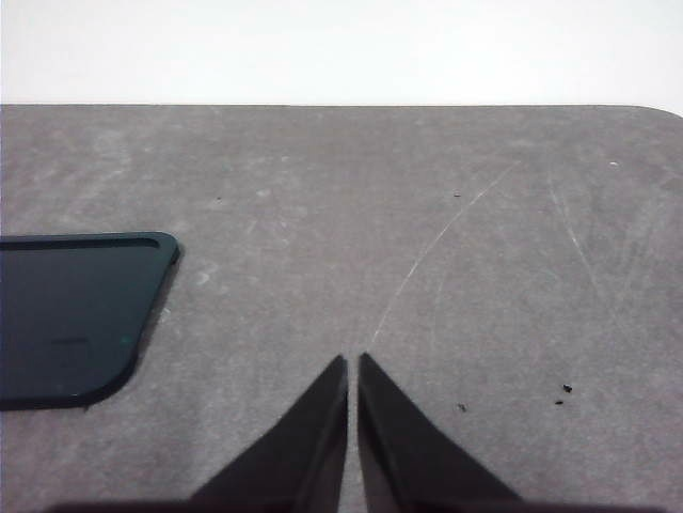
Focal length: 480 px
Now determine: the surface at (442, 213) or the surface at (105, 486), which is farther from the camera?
surface at (442, 213)
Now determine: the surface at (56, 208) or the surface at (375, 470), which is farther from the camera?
surface at (56, 208)
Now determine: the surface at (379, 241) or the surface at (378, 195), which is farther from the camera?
surface at (378, 195)
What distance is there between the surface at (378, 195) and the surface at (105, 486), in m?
0.323
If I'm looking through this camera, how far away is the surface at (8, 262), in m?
0.350
